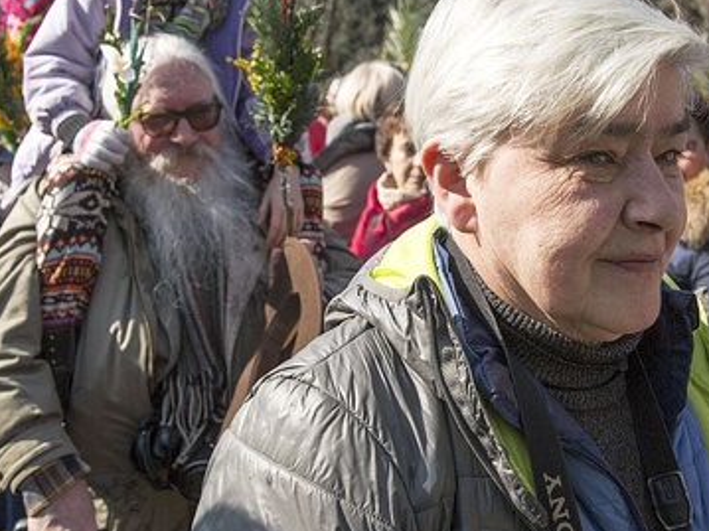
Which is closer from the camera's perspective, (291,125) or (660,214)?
(660,214)

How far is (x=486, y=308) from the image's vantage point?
4.85 feet

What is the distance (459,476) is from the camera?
137cm

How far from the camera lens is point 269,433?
1390 millimetres

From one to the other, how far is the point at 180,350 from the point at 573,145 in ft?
5.13

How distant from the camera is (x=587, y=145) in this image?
1365 mm

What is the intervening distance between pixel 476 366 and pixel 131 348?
138cm

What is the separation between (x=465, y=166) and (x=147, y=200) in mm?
1468

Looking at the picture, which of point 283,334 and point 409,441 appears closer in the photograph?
point 409,441

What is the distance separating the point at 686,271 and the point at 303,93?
58.8 inches

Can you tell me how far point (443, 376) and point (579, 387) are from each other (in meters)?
0.28

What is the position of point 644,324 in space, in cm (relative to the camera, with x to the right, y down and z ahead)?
(42, 9, 143)

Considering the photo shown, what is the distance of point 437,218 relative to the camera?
1.64 m

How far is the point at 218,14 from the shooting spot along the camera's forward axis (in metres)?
3.20

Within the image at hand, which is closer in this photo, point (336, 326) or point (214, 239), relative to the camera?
point (336, 326)

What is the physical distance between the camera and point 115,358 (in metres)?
2.60

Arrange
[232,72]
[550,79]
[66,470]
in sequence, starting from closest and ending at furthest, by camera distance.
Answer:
[550,79]
[66,470]
[232,72]

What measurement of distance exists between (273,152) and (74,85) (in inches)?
23.9

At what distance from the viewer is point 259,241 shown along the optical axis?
288 cm

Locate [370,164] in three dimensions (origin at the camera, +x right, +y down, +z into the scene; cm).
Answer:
(7, -45, 448)

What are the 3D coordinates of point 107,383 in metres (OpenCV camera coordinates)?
(-0.61, 0.29, 2.59)

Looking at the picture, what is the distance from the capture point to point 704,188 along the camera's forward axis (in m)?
3.30

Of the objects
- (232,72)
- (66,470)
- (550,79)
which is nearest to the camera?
(550,79)
